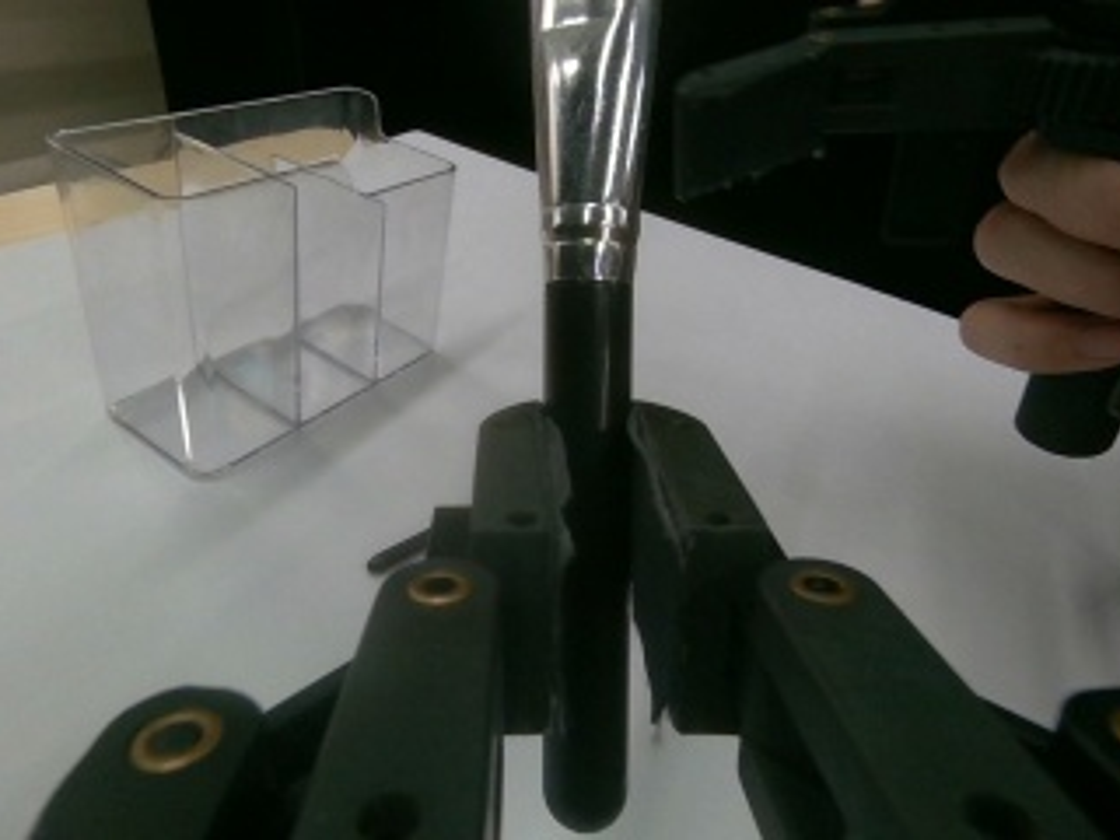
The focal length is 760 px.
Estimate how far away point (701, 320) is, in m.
0.41
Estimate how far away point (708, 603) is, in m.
0.07
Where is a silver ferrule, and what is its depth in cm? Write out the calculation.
Position in the image: (593, 33)
Opposite edges: (537, 141), (642, 141)
Size in pixels = 642 - 537 = 105 px
True size ≈ 1.2 cm
Distance = focal length · true size / size in pixels = 760 · 1.2 / 105 = 8.7 cm
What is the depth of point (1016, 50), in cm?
14.9
